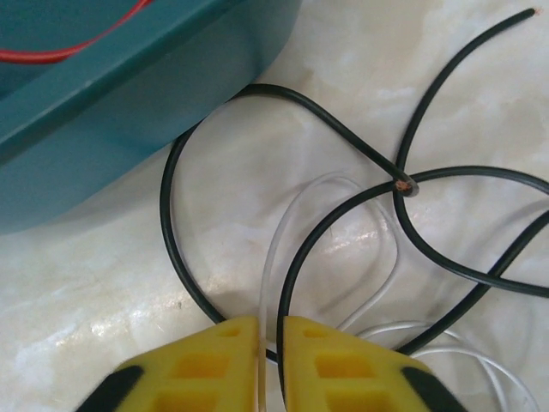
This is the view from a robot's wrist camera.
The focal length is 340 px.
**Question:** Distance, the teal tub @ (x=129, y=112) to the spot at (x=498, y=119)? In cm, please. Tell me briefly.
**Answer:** Roughly 12 cm.

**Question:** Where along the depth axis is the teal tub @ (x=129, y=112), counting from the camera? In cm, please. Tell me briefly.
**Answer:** Depth: 6 cm.

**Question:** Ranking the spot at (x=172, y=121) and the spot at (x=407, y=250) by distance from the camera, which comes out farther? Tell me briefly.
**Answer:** The spot at (x=407, y=250), I'd say.

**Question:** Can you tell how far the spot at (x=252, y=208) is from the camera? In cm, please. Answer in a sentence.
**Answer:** The camera is 11 cm from the spot at (x=252, y=208).

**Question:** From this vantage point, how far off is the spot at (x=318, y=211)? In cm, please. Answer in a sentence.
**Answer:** Its depth is about 11 cm.

